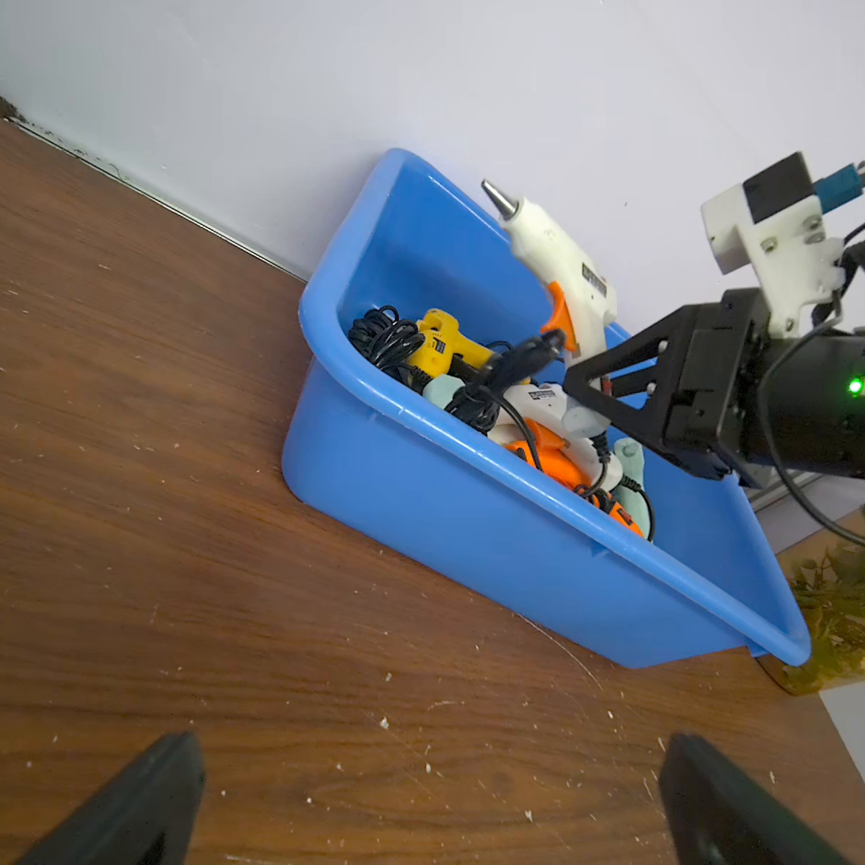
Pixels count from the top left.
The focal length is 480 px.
The gun located at (553, 254) is to the right of the end effector, true?
A. Yes B. No
A
Is the box located at (477, 509) at a distance of less than 130 millimeters from the tips of the gripper fingers?
A. Yes B. No
B
Does the TCP fall short of the gun located at (553, 254) after 150 millimeters along its heading?
A. Yes B. No
A
Vertically, in the tool's frame, how far is it from the tool tip's line to the gun located at (553, 254)?
A. down: 63 millimeters B. up: 63 millimeters
B
